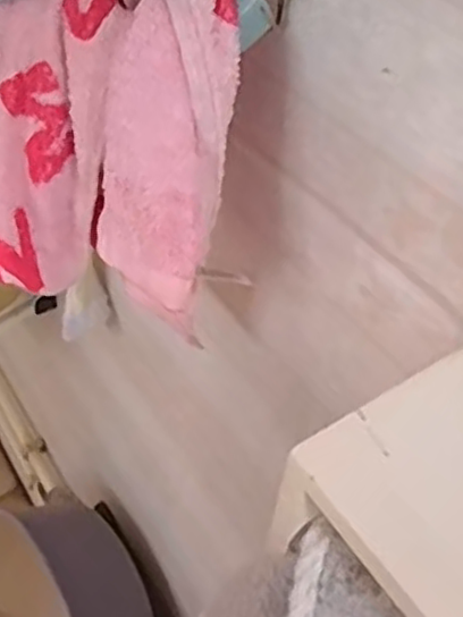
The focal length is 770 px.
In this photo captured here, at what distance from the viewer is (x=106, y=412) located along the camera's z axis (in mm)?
901

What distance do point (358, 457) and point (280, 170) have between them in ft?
0.543

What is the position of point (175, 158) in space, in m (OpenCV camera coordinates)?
(-0.025, -0.067, 0.339)

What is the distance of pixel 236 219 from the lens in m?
0.443

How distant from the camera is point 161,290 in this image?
0.367m

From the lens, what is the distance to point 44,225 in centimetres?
41.6

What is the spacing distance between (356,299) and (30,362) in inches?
24.39

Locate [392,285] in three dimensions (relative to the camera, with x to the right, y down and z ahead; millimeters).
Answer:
(73, -12, 364)

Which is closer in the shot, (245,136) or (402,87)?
(402,87)

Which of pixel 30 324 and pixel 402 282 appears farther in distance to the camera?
pixel 30 324

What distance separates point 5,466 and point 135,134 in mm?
1425

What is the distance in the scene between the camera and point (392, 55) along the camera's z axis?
0.304m

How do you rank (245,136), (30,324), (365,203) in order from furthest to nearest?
(30,324), (245,136), (365,203)

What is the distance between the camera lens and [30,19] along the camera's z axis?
1.156 feet

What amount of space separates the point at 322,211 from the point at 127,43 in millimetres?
131

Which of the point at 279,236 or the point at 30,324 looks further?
the point at 30,324

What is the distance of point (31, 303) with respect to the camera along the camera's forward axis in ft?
2.752

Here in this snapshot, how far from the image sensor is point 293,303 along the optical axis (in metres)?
0.444

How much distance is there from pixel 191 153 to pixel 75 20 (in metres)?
0.084

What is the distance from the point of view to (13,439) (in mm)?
1190

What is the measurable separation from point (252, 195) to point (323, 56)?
11.1 cm

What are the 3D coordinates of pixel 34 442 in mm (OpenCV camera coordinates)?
(-304, 204, 1200)

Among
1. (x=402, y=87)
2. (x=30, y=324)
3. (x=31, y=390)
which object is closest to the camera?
(x=402, y=87)
